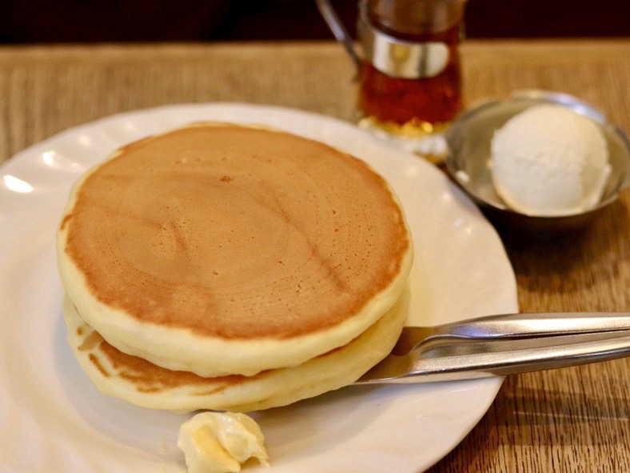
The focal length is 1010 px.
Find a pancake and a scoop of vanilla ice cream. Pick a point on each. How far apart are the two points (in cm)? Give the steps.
Pancake: pixel (233, 248), depth ≈ 38.5 cm
Scoop of vanilla ice cream: pixel (549, 162), depth ≈ 45.7 cm
Gap in the image plane ≈ 14.2 cm
Depth gap = 45.7 − 38.5 = 7.2 cm
Distance = √(gap in the image plane² + depth gap²) = √(14.2² + 7.2²) = 15.9 cm
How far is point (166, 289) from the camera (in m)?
0.371
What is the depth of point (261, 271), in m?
0.378
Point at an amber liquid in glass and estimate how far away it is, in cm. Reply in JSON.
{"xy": [413, 93], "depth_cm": 50.2}
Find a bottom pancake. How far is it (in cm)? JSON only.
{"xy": [229, 387], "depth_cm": 36.5}
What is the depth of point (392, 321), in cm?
39.2
